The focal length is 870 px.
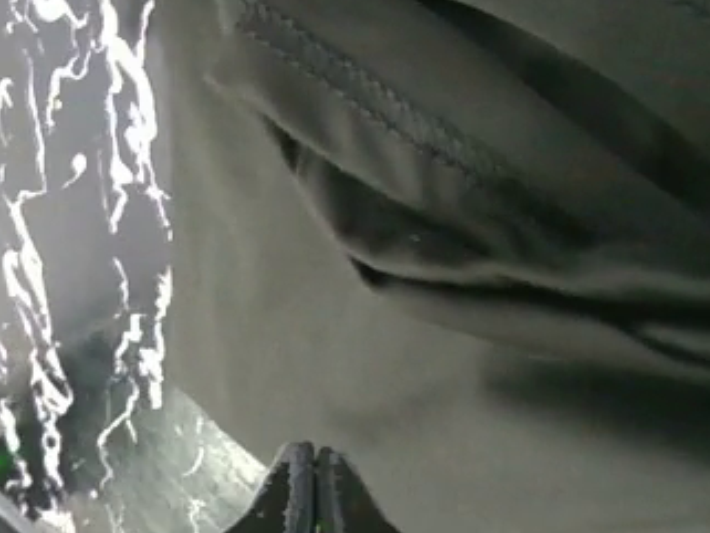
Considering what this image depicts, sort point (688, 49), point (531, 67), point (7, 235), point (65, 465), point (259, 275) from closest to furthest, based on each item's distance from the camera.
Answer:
point (688, 49) → point (531, 67) → point (259, 275) → point (7, 235) → point (65, 465)

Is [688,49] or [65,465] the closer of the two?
[688,49]

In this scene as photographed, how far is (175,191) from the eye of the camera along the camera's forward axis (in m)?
0.225

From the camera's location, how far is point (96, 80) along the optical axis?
0.249 m

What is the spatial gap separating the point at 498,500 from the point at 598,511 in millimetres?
23

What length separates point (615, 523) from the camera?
0.501 ft

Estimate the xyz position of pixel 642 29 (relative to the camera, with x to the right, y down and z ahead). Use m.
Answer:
(0.041, -0.033, 0.127)

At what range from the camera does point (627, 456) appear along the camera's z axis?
14.6 cm

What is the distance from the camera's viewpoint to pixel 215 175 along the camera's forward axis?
0.673ft

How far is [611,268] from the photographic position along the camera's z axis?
0.343 ft

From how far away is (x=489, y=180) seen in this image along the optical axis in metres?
0.146

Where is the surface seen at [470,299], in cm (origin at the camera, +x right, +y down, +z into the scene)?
(1.7, 0.5, 13.0)

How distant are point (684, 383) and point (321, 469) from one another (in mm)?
62

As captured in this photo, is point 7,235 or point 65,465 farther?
point 65,465

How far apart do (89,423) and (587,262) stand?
28.8 cm

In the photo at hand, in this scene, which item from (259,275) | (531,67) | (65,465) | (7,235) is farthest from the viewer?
(65,465)

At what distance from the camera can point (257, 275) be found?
0.693 feet

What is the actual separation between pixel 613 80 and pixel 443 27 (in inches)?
1.27

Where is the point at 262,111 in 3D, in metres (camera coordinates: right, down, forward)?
(-0.017, -0.028, 0.159)

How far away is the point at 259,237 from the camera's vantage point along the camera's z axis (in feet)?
0.667

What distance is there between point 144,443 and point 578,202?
0.770 feet

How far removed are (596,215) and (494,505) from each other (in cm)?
6.7

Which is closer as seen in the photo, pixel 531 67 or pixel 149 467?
pixel 531 67
